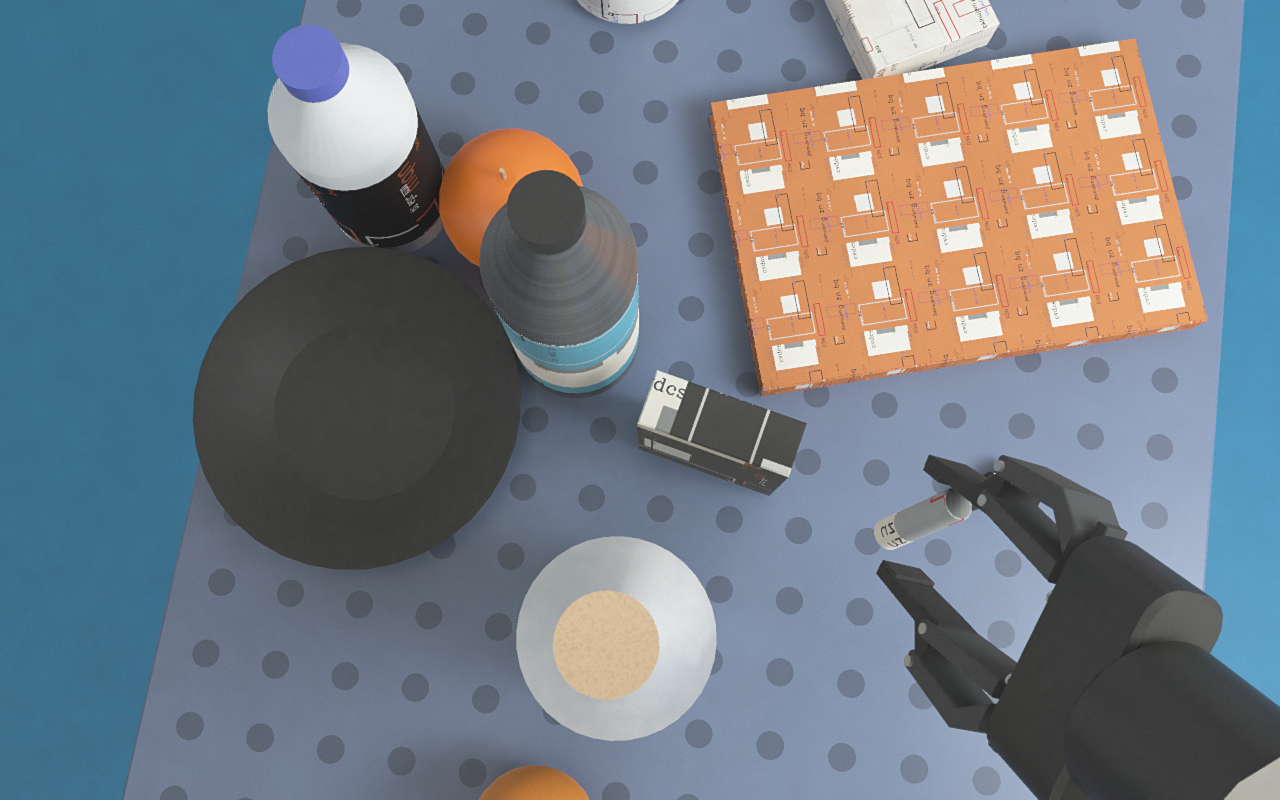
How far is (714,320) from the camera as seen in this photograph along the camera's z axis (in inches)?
25.63

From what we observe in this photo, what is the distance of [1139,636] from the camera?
0.359 m

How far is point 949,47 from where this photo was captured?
661 millimetres

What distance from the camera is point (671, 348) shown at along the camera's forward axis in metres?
0.648

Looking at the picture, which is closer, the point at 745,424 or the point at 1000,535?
the point at 745,424

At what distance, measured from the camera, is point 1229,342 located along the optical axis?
1343 millimetres

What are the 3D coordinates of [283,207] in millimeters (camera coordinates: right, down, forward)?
(-205, -111, 665)

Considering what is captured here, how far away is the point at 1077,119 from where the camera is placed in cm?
65.3

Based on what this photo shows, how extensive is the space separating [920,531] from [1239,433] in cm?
100.3

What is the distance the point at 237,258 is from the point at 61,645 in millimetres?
479

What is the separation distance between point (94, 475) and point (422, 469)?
2.807ft

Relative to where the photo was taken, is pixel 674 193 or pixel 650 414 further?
pixel 674 193

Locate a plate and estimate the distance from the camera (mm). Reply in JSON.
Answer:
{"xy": [356, 408], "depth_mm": 639}

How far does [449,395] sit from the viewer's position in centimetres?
64.0

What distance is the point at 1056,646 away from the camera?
388 millimetres

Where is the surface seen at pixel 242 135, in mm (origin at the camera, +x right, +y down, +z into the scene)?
(-481, -320, 1396)

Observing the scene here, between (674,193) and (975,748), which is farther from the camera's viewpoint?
(674,193)

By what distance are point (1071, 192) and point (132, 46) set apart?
1203 mm
